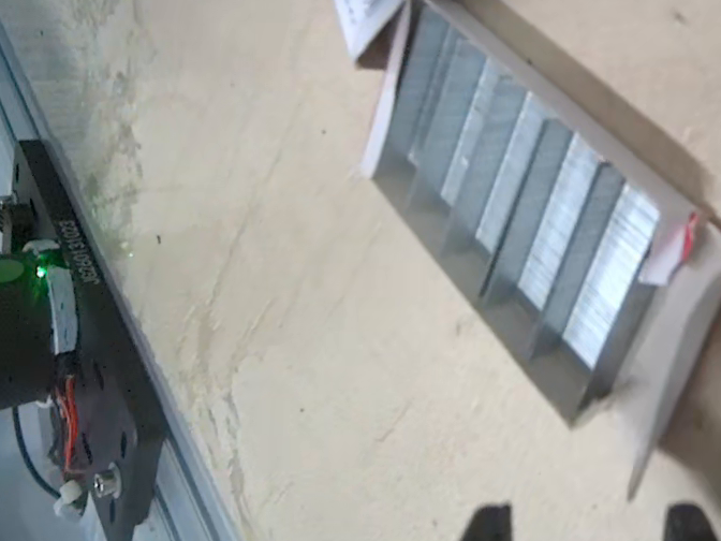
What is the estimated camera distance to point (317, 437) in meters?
0.211

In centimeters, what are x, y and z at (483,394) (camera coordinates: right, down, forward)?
(2.5, 2.3, 14.8)

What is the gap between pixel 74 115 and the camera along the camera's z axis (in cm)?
37.9

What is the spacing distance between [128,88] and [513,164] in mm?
224

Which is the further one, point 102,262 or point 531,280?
point 102,262

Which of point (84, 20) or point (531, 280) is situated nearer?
point (531, 280)

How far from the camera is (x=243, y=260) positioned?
238mm

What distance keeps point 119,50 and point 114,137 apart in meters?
0.034

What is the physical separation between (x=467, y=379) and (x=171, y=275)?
166 mm

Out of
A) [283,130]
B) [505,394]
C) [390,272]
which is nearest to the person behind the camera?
[505,394]

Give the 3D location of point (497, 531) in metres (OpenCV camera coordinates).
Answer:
(0.017, 0.029, 0.091)

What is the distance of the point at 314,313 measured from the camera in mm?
205

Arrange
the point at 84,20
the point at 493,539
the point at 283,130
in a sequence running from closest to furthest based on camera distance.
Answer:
the point at 493,539 → the point at 283,130 → the point at 84,20

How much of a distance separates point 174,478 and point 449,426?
0.587ft

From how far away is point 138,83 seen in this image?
30.0 centimetres

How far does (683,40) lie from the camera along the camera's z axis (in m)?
0.094

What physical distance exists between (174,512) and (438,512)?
174 mm

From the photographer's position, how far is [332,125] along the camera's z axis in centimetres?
18.5

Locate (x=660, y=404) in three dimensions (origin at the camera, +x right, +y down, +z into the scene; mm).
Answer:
(46, 20, 108)

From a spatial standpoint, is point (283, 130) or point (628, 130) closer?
point (628, 130)

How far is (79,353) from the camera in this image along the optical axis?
14.41 inches

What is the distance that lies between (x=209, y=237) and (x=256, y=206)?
37mm

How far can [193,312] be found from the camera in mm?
277
